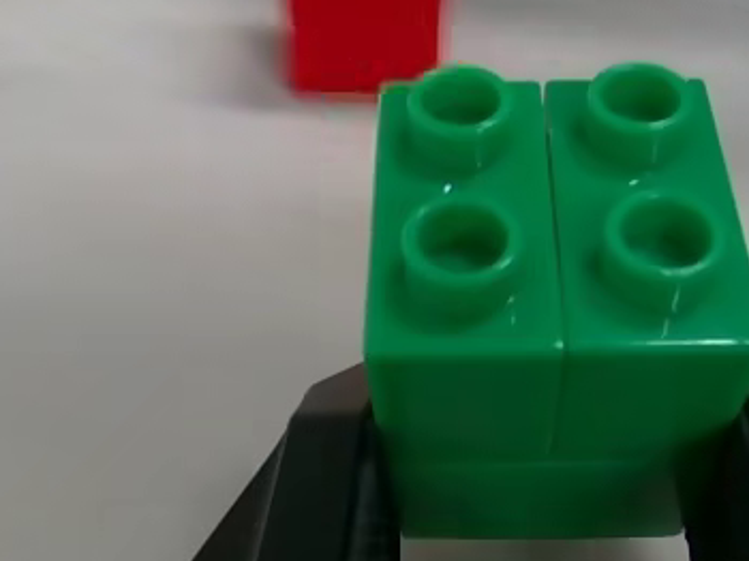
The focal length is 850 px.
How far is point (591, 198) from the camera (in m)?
0.08
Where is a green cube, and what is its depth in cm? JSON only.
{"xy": [465, 313], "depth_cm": 7.0}
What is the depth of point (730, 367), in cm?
7.0
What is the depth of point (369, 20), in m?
0.16
